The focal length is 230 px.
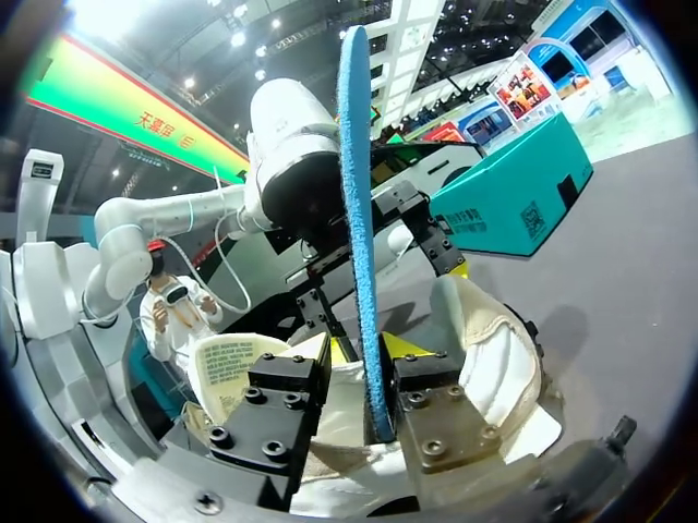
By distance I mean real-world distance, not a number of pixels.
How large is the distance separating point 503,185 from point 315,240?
0.254 meters

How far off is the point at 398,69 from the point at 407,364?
8.362m

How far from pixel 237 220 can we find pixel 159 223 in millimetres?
237

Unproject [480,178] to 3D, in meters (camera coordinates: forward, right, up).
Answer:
(0.277, 0.176, 0.102)

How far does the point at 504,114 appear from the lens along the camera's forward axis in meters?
5.368

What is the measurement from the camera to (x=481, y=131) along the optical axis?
5.829m

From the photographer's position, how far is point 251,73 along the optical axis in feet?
13.148

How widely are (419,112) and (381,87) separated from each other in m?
1.547

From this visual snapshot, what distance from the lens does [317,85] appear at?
539.9 cm

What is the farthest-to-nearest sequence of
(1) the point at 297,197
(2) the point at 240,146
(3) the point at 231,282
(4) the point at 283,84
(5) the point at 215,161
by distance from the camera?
(2) the point at 240,146, (5) the point at 215,161, (3) the point at 231,282, (4) the point at 283,84, (1) the point at 297,197

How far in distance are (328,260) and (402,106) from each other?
27.342 feet

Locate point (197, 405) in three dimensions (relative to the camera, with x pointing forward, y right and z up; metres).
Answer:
(1.190, -1.221, -1.212)

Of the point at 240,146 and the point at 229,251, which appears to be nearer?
the point at 229,251

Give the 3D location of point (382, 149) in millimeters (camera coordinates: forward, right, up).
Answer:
(2508, 328, 1183)

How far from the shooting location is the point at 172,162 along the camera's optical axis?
13.755 ft

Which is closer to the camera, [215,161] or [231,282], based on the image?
[231,282]

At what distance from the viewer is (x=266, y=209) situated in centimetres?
14.2

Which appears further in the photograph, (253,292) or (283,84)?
(253,292)

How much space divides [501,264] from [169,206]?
2.263 ft

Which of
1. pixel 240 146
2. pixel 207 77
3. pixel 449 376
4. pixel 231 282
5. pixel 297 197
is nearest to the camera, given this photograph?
pixel 449 376

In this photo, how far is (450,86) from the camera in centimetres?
625.7

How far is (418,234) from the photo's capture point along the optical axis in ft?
0.543

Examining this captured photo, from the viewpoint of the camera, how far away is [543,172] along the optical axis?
25.3 centimetres
